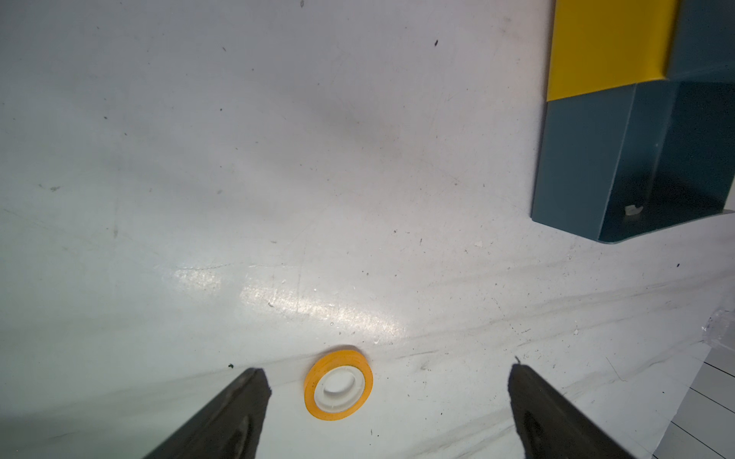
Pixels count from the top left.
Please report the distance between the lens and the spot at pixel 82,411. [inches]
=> 5.9 inches
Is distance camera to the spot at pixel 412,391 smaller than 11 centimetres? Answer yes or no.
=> no
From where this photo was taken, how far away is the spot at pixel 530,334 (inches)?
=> 11.5 inches
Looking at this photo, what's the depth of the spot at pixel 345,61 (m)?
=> 0.154 metres
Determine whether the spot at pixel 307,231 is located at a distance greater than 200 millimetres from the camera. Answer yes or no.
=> no
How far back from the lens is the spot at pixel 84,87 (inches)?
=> 4.7 inches
